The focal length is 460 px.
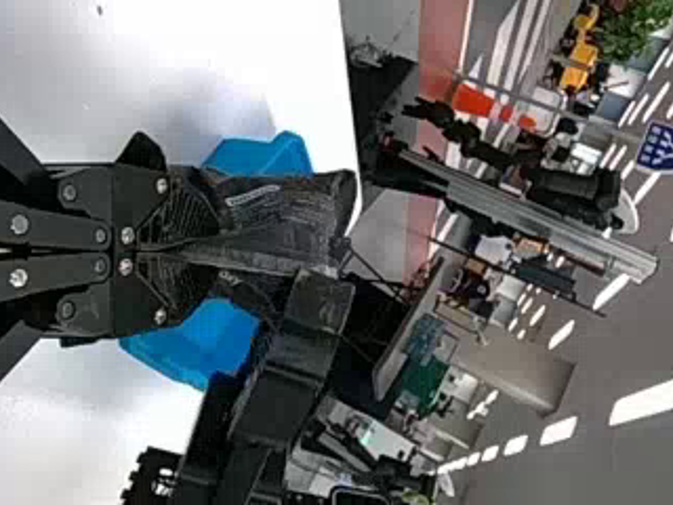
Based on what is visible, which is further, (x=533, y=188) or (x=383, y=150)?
(x=383, y=150)

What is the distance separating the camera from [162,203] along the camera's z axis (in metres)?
0.15

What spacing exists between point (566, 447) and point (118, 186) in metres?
6.38

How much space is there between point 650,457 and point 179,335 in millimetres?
4331

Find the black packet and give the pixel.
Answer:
(276,215)

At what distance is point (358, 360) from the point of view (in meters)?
2.90

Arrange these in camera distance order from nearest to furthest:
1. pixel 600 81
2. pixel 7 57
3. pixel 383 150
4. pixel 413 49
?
pixel 7 57, pixel 383 150, pixel 413 49, pixel 600 81

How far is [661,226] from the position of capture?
566.3 centimetres

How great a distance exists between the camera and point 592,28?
8.67m

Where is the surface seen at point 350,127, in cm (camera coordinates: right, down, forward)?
(2.1, -18.6, 67.4)

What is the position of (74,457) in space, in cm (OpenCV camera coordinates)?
(-26.2, 20.6, 46.7)

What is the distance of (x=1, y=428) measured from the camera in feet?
1.23

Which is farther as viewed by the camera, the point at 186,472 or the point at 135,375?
the point at 135,375

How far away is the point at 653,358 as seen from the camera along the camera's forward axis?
13.974ft

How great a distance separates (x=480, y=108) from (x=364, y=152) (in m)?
2.41

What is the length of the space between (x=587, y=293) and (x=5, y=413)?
7625mm

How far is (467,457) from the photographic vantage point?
7849mm

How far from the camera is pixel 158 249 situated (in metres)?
0.16
